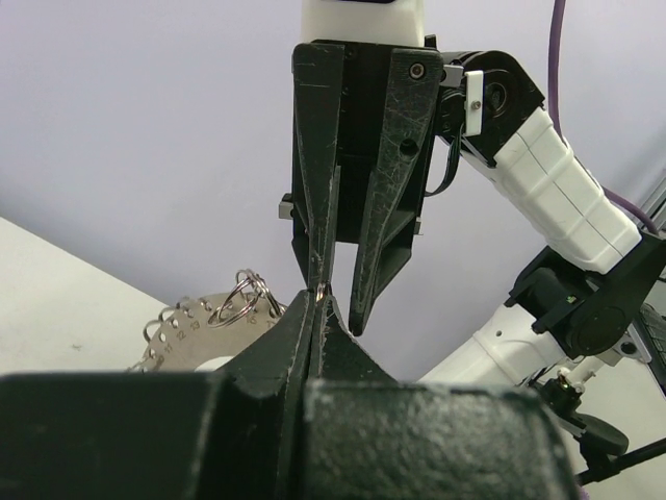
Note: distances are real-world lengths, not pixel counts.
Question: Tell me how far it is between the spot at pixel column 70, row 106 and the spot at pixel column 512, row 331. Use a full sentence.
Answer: The distance of the spot at pixel column 70, row 106 from the spot at pixel column 512, row 331 is about 733 millimetres.

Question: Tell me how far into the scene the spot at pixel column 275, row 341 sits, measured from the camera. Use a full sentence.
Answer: The spot at pixel column 275, row 341 appears at a camera distance of 97 millimetres.

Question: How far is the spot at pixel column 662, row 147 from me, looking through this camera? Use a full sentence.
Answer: The spot at pixel column 662, row 147 has a depth from the camera of 639 millimetres.

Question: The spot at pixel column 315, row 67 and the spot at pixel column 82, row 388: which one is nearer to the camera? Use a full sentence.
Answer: Out of the spot at pixel column 315, row 67 and the spot at pixel column 82, row 388, closest to the camera is the spot at pixel column 82, row 388.

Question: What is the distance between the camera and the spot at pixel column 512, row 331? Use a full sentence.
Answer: The estimated depth of the spot at pixel column 512, row 331 from the camera is 410 millimetres.

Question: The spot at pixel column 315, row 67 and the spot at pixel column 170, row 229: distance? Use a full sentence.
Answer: The vector from the spot at pixel column 315, row 67 to the spot at pixel column 170, row 229 has a length of 606 millimetres.

